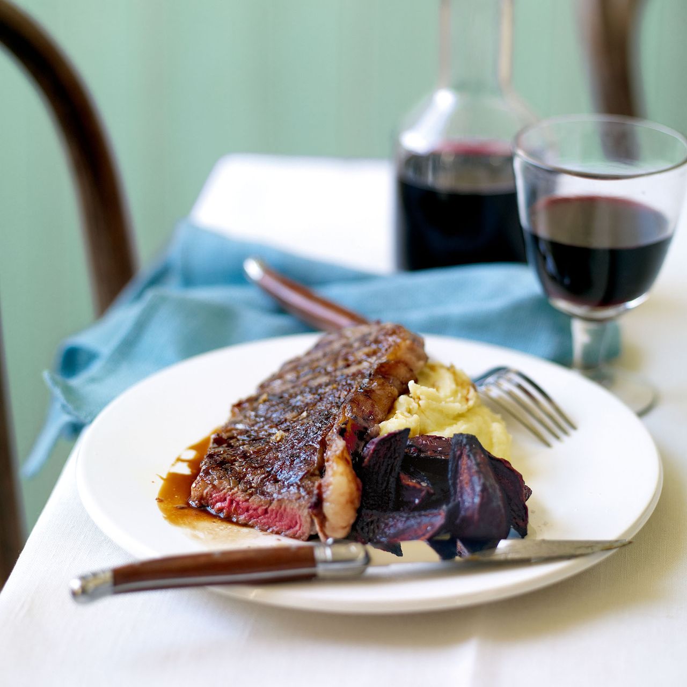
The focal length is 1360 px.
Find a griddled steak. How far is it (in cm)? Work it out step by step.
Location: (308, 433)
Opposite edges: (232, 519), (403, 328)
Apparent size = √((403 - 232)² + (519 - 328)²) = 256 px
True size ≈ 11.8 cm
Depth = focal length × true size / apparent size = 1360 × 11.8 / 256 = 62.7 cm
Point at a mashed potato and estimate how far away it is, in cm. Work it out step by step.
Location: (448, 410)
Opposite edges: (399, 396), (510, 435)
Apparent size = √((510 - 399)² + (435 - 396)²) = 118 px
True size ≈ 5.6 cm
Depth = focal length × true size / apparent size = 1360 × 5.6 / 118 = 64.5 cm
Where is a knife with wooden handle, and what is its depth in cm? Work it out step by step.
Location: (308, 562)
Opposite edges: (73, 579), (626, 542)
Apparent size = √((626 - 73)² + (579 - 542)²) = 554 px
True size ≈ 21.9 cm
Depth = focal length × true size / apparent size = 1360 × 21.9 / 554 = 53.8 cm
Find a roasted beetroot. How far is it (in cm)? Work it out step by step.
Location: (438, 494)
Opposite edges: (363, 485), (525, 505)
Apparent size = √((525 - 363)² + (505 - 485)²) = 163 px
True size ≈ 6.9 cm
Depth = focal length × true size / apparent size = 1360 × 6.9 / 163 = 57.6 cm
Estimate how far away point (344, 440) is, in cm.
60.8
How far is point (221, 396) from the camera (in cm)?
71.0
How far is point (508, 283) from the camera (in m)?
0.860
